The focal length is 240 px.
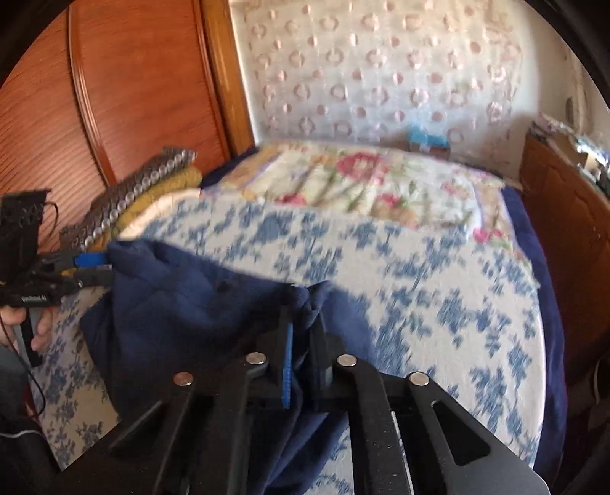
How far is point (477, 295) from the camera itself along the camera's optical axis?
17.3 cm

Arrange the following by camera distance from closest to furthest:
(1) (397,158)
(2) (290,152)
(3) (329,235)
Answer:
(3) (329,235) < (1) (397,158) < (2) (290,152)

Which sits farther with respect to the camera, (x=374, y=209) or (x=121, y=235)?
(x=374, y=209)

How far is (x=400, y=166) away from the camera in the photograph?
3.205 feet

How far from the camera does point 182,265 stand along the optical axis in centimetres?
19.0

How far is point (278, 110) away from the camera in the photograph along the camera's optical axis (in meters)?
1.852

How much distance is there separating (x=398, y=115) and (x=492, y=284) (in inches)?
70.36

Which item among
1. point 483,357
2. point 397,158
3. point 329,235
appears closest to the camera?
point 483,357

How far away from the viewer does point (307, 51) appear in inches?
53.88

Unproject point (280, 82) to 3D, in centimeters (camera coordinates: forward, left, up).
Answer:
(165.1, 15.7, 147.1)

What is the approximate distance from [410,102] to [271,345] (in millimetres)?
1925

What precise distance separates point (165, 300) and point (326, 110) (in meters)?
1.988

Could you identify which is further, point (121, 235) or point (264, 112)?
point (264, 112)

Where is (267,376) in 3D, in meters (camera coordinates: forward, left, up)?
(0.069, 0.010, -0.041)

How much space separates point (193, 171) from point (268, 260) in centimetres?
28.5

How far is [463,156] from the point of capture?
138.8cm

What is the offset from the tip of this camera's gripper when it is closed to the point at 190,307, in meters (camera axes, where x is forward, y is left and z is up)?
(0.020, 0.077, -0.002)

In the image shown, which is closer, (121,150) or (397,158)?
(121,150)

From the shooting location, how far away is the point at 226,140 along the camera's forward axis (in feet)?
3.942

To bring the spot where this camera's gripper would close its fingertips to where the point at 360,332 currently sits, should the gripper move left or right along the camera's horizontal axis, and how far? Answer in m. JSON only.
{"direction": "right", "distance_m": 0.041}

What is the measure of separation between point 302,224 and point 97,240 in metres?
0.324

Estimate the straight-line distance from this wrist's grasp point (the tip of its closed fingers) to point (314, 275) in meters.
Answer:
0.096

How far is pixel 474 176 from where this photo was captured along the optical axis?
87.9 cm

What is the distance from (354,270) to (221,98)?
1.286 m

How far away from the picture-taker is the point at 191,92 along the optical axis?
34.48 inches

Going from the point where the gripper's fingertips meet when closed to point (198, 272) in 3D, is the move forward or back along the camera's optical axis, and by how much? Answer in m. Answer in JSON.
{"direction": "forward", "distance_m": 0.055}

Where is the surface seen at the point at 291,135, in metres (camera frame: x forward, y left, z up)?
(1.987, 0.062, 1.078)
